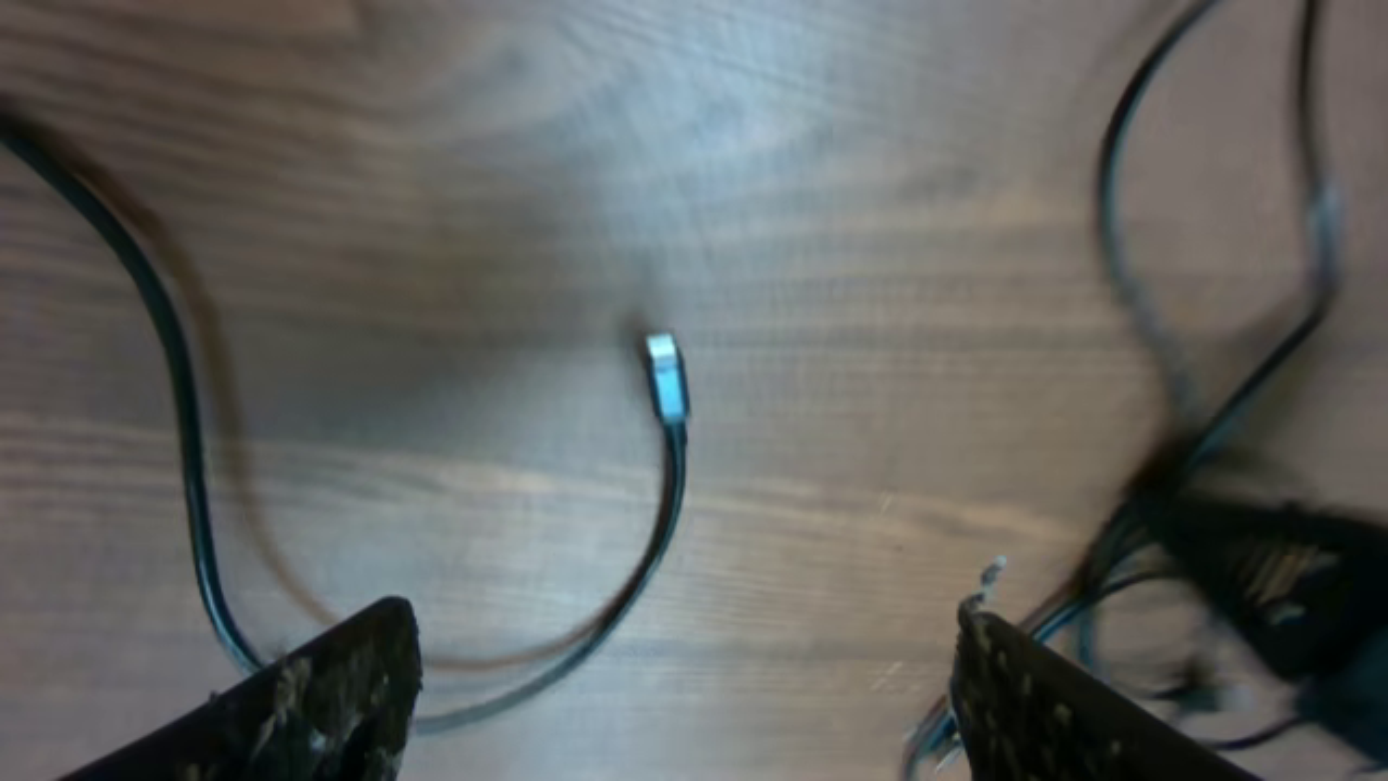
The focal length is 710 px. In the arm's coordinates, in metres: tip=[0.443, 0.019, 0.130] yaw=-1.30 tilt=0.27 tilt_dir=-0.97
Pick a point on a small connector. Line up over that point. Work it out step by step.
Small connector: pixel (662, 350)
Spot straight below the gripper: (580, 346)
Error right in the picture ≈ 0.025 m
Error up in the picture ≈ -0.003 m
Picture right, in the arm's axes = (cos(yaw), sin(yaw)) = (cos(-1.30), sin(-1.30)) = (0.267, -0.964)
Picture up, in the arm's axes = (-sin(yaw), cos(yaw)) = (0.964, 0.267)
Move = error right · picture right + error up · picture up = 0.025 · (0.267, -0.964) + (-0.003) · (0.964, 0.267) = (0.004, -0.025) m
Goal = tip + move = (0.443, 0.019) + (0.004, -0.025) = (0.447, -0.006) m
Length of the move = √(0.004² + (-0.025)²) = 0.025 m
Lined up before the move (within 0.02 m)? 0.025 ≥ 0.02, so no
